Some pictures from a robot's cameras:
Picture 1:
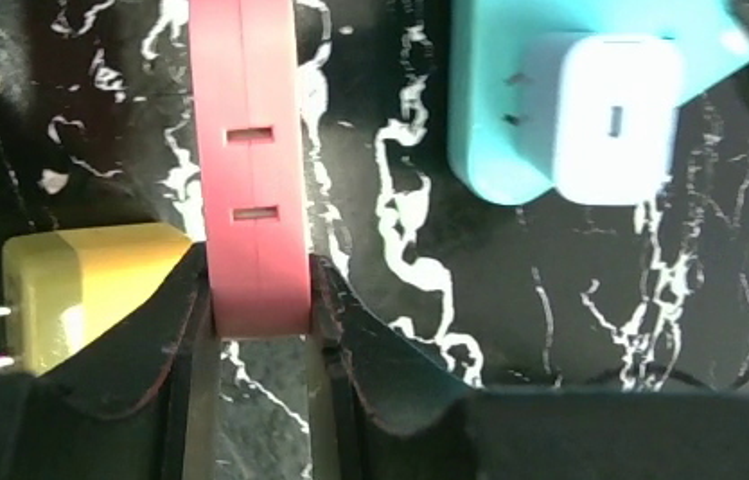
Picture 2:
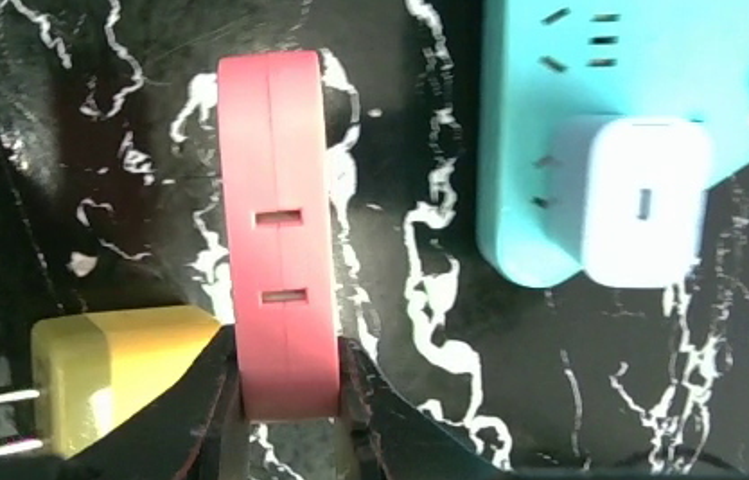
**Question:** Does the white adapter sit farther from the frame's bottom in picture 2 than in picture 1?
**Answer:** no

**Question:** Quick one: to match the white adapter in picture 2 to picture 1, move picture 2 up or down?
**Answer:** up

